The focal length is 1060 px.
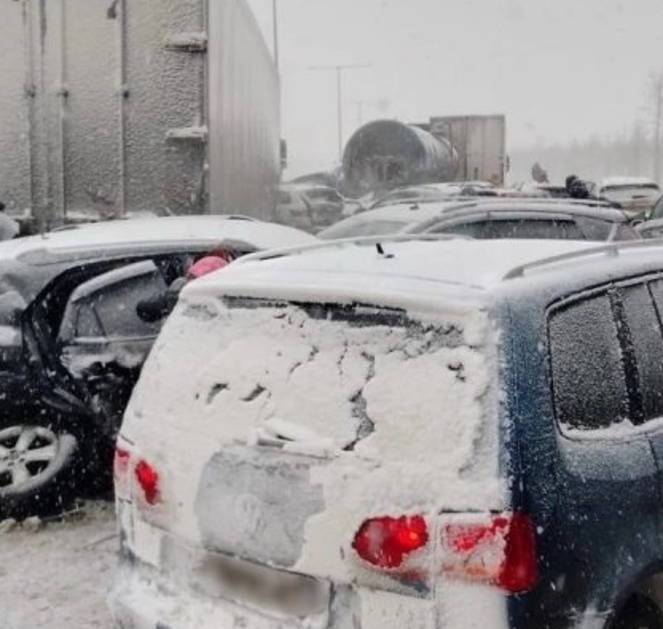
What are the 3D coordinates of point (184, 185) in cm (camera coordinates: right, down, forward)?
(-130, -113, 932)

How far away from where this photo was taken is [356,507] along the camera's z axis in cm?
278

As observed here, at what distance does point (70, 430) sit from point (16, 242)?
49.7 inches

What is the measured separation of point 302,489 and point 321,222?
22.5 metres

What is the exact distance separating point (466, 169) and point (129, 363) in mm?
23798

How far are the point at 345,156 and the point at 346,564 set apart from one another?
942 inches

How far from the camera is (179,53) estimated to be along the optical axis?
9208 mm

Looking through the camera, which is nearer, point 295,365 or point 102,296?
point 295,365

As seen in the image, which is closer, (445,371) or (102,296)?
(445,371)

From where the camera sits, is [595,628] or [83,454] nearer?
[595,628]

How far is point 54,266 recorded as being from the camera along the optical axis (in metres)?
6.01

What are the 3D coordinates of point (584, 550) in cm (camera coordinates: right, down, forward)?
(67, 63, 282)

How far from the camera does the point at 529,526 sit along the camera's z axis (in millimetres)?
2678

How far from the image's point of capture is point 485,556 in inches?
104

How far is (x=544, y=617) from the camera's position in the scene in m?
2.70

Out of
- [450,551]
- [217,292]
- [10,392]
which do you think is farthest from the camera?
[10,392]

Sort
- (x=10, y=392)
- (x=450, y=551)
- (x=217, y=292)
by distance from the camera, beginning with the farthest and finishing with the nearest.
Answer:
1. (x=10, y=392)
2. (x=217, y=292)
3. (x=450, y=551)

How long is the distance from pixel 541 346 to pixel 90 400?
3.57 m

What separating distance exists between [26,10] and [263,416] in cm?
716

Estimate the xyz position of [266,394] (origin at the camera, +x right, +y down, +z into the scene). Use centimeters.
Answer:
(-19, 23, 306)

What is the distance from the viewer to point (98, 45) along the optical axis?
30.1 feet

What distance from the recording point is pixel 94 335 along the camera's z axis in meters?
6.02

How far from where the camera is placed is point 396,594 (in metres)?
2.72
